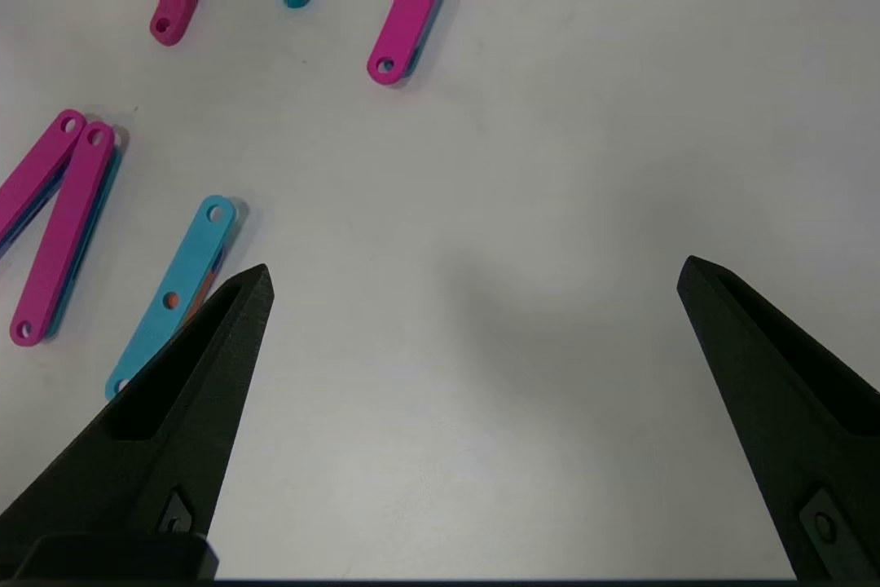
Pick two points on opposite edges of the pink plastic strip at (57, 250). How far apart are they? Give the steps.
Actual size ≈ 12.9 cm
Edge pixels: (23, 346), (103, 123)
Size in the image = sqrt((103 - 23)^2 + (346 - 123)^2) = 237 px
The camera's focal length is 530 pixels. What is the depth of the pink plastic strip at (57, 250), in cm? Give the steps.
Distance = focal length * actual size / size in the image = 530 * 12.9 / 237 = 28.8 cm
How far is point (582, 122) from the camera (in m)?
0.263
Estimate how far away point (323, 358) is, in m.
0.265
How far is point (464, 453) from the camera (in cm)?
24.7
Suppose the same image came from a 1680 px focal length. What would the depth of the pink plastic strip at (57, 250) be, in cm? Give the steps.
Distance = focal length * actual size / size in the image = 1680 * 12.9 / 237 = 91.4 cm
